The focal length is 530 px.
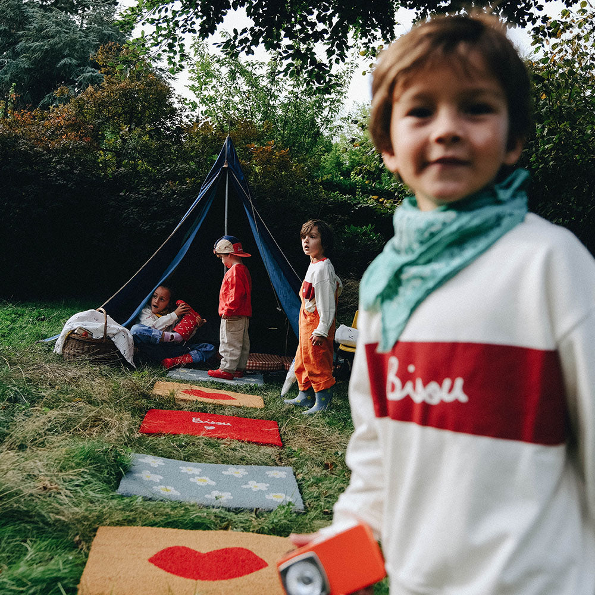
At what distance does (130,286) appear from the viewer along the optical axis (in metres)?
6.46

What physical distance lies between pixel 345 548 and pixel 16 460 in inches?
96.0

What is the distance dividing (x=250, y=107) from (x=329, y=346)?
1132 centimetres

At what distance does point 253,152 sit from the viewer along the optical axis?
10438mm

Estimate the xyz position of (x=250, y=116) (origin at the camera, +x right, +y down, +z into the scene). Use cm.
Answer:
(-127, -491, 1455)

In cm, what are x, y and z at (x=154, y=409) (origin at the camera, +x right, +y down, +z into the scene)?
(-114, 90, 428)

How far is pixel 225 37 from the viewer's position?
303 inches

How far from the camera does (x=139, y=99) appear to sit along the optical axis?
11.8m

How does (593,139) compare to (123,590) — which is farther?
(593,139)

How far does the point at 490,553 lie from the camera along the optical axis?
29.4 inches

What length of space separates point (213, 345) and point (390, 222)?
236 inches

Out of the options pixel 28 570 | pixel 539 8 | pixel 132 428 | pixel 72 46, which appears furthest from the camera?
pixel 72 46

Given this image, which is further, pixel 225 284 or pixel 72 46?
pixel 72 46

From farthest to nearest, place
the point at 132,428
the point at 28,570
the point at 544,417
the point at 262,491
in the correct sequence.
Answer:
1. the point at 132,428
2. the point at 262,491
3. the point at 28,570
4. the point at 544,417

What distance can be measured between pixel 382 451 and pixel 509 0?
5938 millimetres

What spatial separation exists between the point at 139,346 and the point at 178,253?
1295mm

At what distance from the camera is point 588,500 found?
742mm

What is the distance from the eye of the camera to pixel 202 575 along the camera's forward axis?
215 centimetres

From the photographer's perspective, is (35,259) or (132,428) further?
(35,259)

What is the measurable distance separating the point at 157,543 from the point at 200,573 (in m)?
0.28

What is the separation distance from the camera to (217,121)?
14375 millimetres

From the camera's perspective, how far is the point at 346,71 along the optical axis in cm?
1466

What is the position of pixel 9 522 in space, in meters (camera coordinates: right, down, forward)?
(-1.23, 0.96, 2.28)
